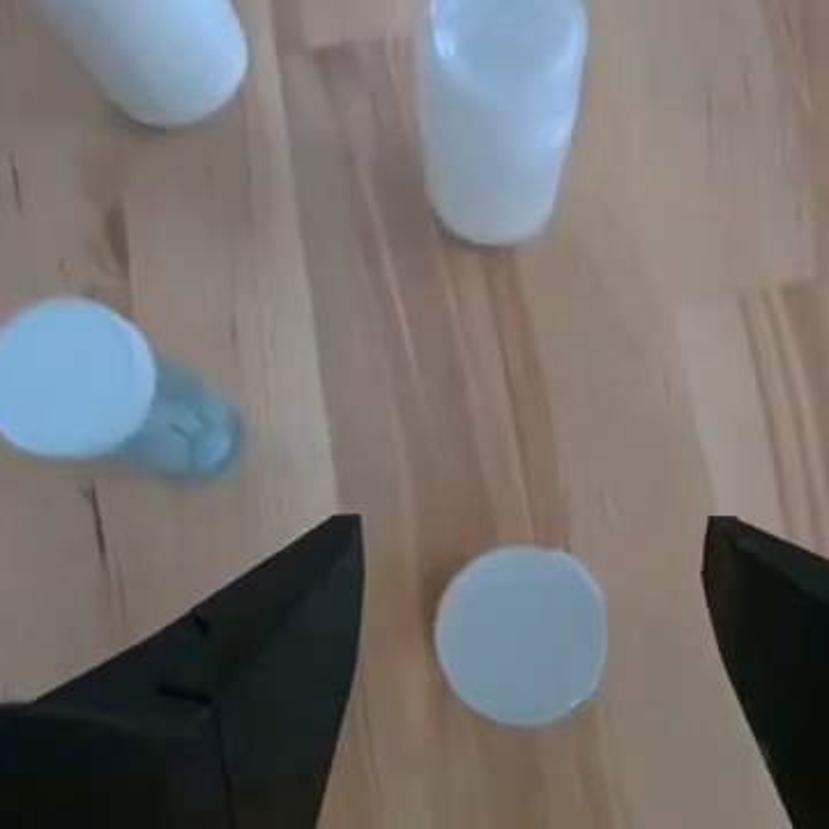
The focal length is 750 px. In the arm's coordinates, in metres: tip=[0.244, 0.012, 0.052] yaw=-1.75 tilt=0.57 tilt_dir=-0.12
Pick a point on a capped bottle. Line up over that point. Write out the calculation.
Capped bottle: at (516, 634)
Going straight down, the gripper lands at: (540, 546)
Offset right in the image ≈ -0.004 m
Offset up in the image ≈ -0.013 m
Image right, in the arm's axes = (cos(yaw), sin(yaw)) = (cos(-1.75), sin(-1.75)) = (-0.178, -0.984)
Image up, in the arm's axes = (-sin(yaw), cos(yaw)) = (0.984, -0.178)
Move = offset right × image right + offset up × image up = -0.004 × (-0.178, -0.984) + (-0.013) × (0.984, -0.178) = (-0.012, 0.006) m
New position = tip + move = (0.244, 0.012) + (-0.012, 0.006) = (0.232, 0.018) m
Distance to move = √((-0.012)² + 0.006²) = 0.013 m
Lined up already (within 0.02 m)? 0.013 < 0.02, so yes
